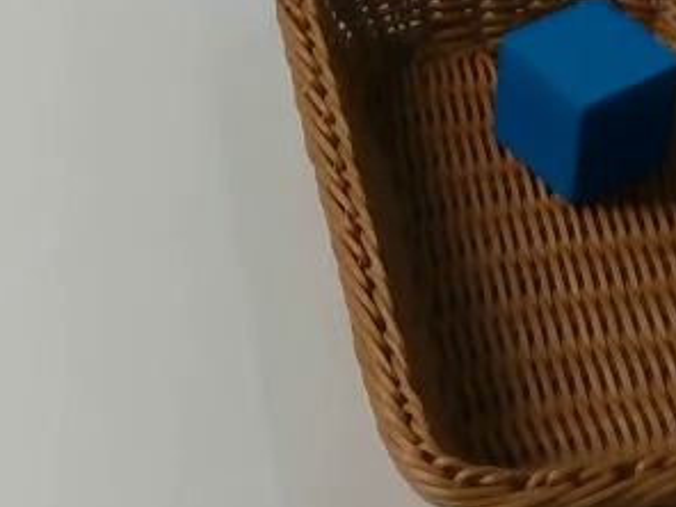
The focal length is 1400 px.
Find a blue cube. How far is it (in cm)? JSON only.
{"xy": [585, 78], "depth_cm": 51.7}
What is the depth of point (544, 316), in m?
0.51
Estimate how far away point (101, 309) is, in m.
0.52
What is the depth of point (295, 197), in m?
0.56
